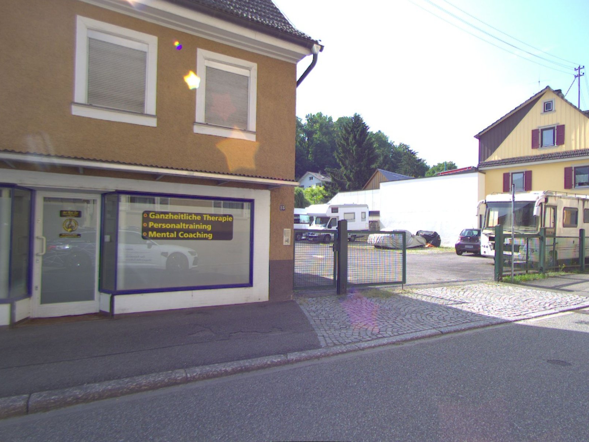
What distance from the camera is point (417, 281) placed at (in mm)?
10017

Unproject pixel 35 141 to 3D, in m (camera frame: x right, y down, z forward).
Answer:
(-3.94, -1.16, 5.74)

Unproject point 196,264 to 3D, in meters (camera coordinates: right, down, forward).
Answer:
(-1.85, 0.80, 7.00)

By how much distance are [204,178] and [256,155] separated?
1173 mm

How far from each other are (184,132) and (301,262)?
25.8 ft

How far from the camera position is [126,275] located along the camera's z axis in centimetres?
638

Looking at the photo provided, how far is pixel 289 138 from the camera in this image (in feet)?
25.9

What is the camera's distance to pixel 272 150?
7.71m

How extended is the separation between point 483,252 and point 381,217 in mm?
15450

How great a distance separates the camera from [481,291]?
9.09 m

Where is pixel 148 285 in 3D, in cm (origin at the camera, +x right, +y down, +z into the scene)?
(-260, 110, 662)

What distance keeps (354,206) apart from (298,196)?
66.0 feet

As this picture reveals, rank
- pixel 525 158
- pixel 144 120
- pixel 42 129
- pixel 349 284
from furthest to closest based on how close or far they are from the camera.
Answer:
pixel 525 158, pixel 349 284, pixel 144 120, pixel 42 129

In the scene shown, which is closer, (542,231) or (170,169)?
(170,169)

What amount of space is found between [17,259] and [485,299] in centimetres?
923

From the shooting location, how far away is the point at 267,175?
7.63 meters

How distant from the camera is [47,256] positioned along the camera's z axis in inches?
249

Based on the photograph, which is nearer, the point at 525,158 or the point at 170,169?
the point at 170,169

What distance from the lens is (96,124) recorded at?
20.2ft

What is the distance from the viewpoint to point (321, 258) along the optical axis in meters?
14.8

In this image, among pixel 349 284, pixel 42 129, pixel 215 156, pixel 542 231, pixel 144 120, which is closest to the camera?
pixel 42 129

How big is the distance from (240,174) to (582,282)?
1022cm
